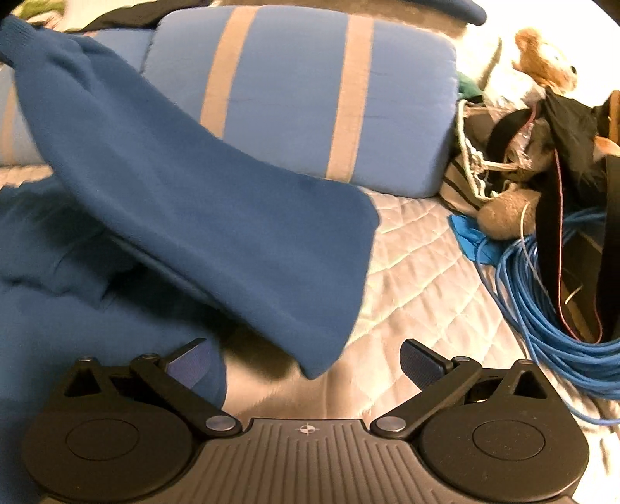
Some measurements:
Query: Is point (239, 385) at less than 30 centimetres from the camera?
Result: yes
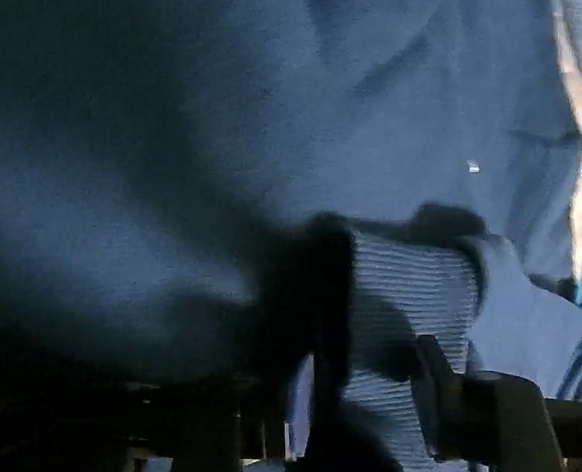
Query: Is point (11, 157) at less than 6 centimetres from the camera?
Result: no
